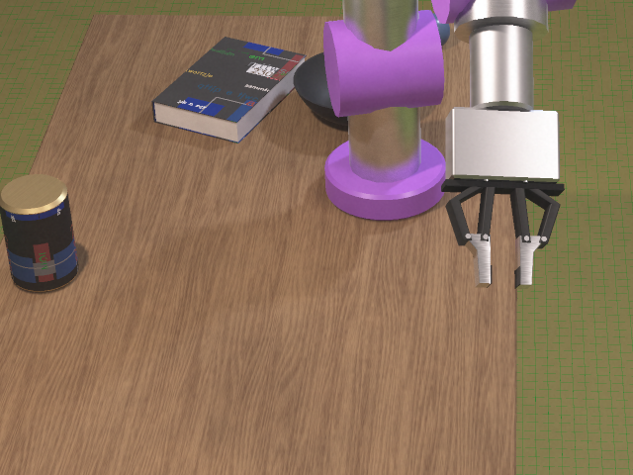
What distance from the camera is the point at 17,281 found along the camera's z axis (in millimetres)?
1928

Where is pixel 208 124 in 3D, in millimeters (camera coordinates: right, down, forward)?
(-132, -138, 2166)

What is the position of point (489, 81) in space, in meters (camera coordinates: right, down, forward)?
(0.147, -0.133, 1.518)

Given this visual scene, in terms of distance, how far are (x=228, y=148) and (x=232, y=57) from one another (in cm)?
17.0

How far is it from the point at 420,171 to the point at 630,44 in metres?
1.80

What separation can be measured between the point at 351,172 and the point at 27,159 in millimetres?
1534

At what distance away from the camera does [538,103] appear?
353.2 centimetres

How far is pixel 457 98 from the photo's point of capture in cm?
222.2

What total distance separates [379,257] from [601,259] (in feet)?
4.01

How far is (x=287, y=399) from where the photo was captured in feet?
5.79

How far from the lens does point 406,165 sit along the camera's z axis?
78.98 inches

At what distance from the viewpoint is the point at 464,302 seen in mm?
1882

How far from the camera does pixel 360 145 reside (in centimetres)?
199.5

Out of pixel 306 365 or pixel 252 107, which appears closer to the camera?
pixel 306 365

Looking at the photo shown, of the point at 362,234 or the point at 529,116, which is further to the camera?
the point at 362,234

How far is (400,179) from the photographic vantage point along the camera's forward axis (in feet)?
6.61

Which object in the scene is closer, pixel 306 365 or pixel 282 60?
pixel 306 365
